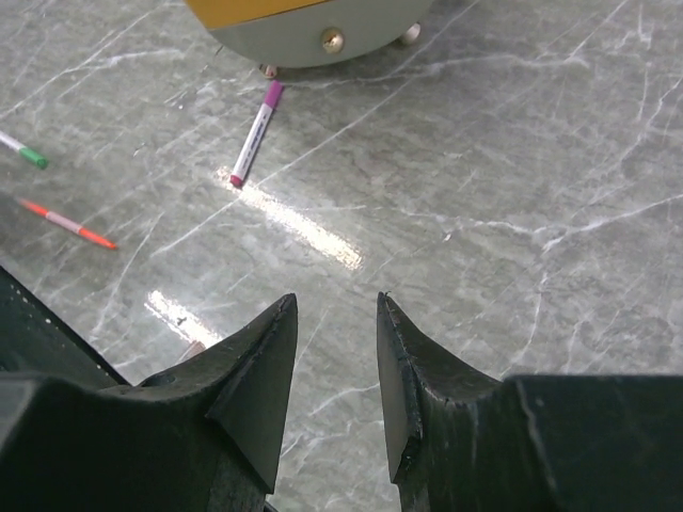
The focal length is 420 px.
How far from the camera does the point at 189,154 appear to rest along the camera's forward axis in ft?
1.486

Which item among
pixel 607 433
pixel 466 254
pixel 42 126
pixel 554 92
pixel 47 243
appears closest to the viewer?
pixel 607 433

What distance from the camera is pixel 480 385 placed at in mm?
73

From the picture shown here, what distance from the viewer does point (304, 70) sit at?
460 millimetres

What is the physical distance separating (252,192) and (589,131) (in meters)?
0.334

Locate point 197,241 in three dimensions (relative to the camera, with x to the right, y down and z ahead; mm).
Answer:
(-153, -12, 424)

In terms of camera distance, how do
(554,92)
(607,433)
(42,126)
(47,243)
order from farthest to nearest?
(42,126)
(47,243)
(554,92)
(607,433)

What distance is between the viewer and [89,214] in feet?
1.480

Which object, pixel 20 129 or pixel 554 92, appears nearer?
pixel 554 92

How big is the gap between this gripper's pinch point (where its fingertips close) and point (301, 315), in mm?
246

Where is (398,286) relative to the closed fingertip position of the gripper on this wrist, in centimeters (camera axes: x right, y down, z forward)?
(5.0, 1.1, 23.4)

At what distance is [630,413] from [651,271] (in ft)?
1.321

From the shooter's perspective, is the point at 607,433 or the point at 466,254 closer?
the point at 607,433

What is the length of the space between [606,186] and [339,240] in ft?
0.823

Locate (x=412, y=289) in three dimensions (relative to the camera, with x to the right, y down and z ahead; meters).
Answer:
(0.057, 0.032, 0.381)

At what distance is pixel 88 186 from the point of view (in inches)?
18.15

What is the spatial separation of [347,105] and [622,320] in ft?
1.076

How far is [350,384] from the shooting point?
36.7 centimetres

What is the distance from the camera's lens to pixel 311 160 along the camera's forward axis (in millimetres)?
429

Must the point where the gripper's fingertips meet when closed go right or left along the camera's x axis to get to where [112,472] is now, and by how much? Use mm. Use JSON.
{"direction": "left", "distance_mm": 20}

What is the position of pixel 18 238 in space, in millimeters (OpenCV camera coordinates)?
(-364, -17, 456)

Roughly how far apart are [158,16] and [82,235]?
28.6cm

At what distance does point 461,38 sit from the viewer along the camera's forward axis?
0.442 m

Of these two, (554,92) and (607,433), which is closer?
(607,433)

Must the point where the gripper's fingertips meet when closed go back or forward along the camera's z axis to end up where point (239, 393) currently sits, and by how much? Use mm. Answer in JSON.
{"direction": "back", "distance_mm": 71}

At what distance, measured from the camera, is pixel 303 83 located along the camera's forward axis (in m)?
0.456

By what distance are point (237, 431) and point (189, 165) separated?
0.421m
